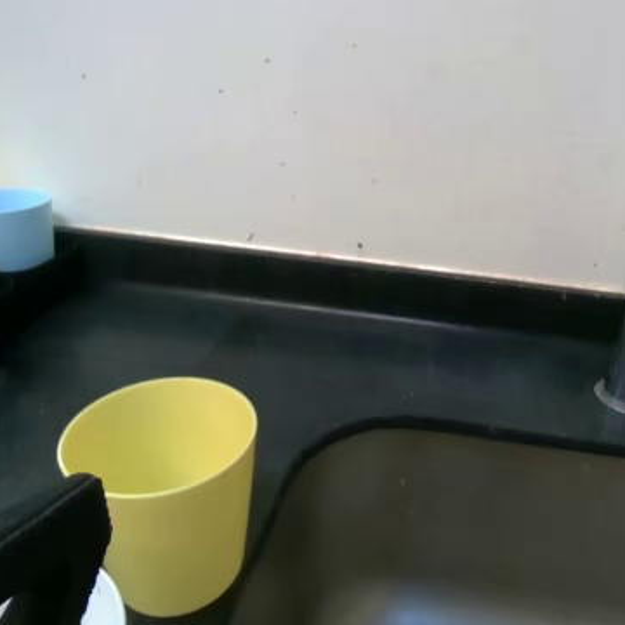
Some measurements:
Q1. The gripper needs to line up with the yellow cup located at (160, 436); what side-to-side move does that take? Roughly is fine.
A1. left by 0.11 m

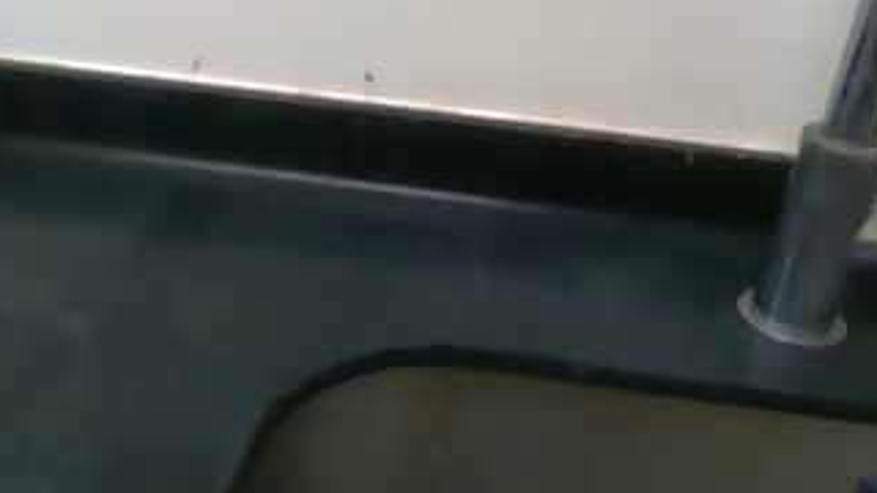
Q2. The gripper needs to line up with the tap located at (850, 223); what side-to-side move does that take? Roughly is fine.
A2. right by 0.19 m

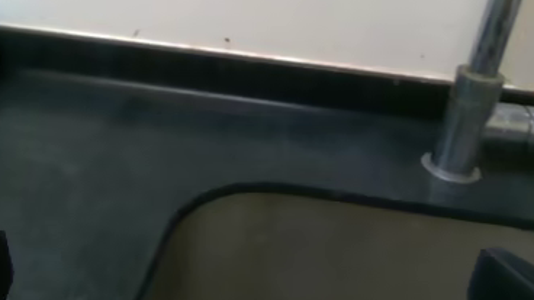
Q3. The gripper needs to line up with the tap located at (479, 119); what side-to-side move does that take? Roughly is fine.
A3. right by 0.19 m

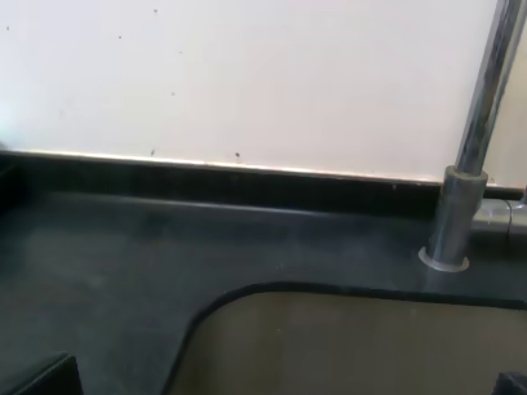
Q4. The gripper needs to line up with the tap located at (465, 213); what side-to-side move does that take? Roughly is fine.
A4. right by 0.16 m

